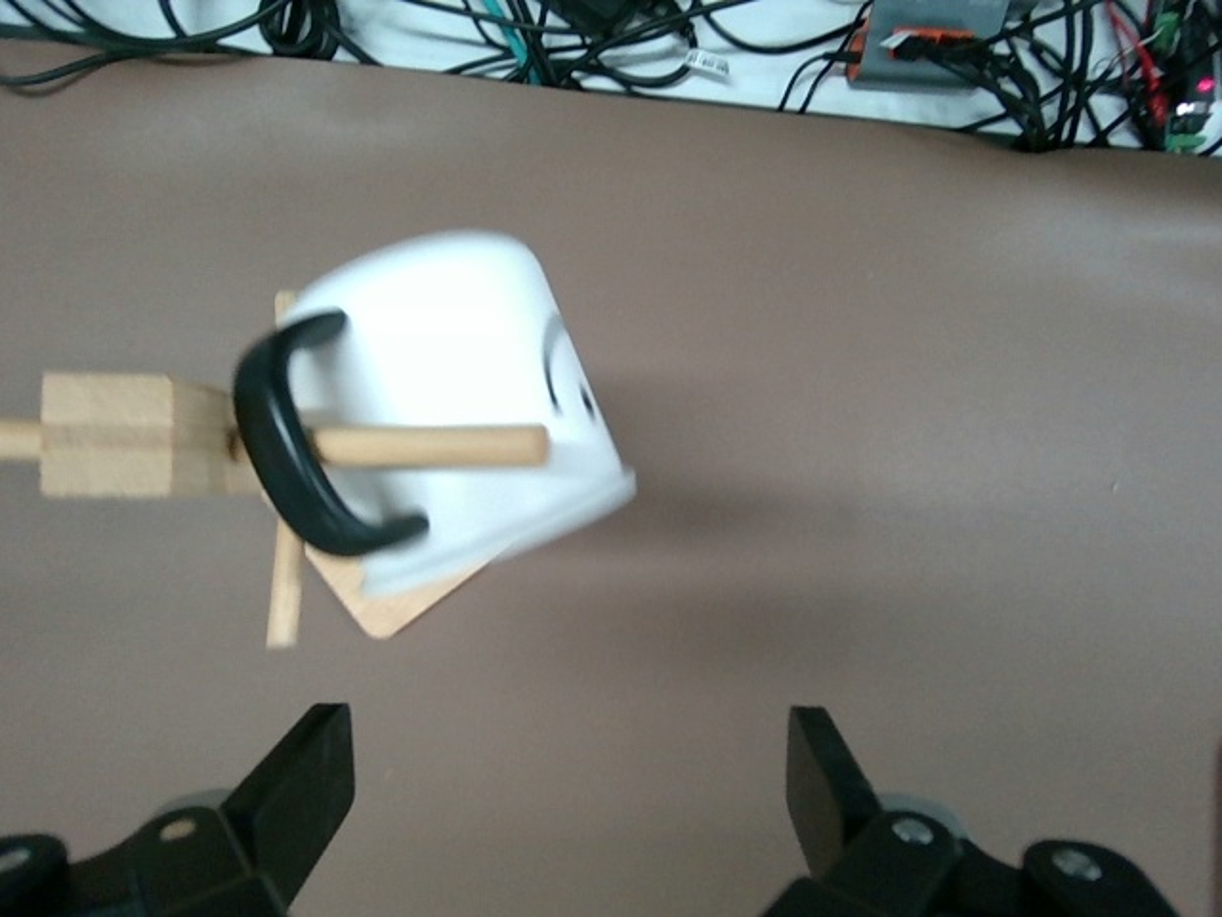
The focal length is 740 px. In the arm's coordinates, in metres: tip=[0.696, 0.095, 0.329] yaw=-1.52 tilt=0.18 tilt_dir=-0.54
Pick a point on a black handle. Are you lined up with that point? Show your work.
Black handle: pixel (294, 482)
Going straight down, the gripper lands at: (554, 590)
Offset right in the picture ≈ -0.061 m
Offset up in the picture ≈ 0.060 m
Picture right, in the arm's axes = (cos(yaw), sin(yaw)) = (cos(-1.52), sin(-1.52)) = (0.051, -0.999)
Picture up, in the arm's axes = (-sin(yaw), cos(yaw)) = (0.999, 0.051)
Move = offset right × picture right + offset up × picture up = -0.061 × (0.051, -0.999) + 0.060 × (0.999, 0.051) = (0.057, 0.064) m
New position = tip + move = (0.696, 0.095) + (0.057, 0.064) = (0.753, 0.159) m
Length of the move = √(0.057² + 0.064²) = 0.086 m
Lined up (within 0.02 m)? 0.086 ≥ 0.02, so no
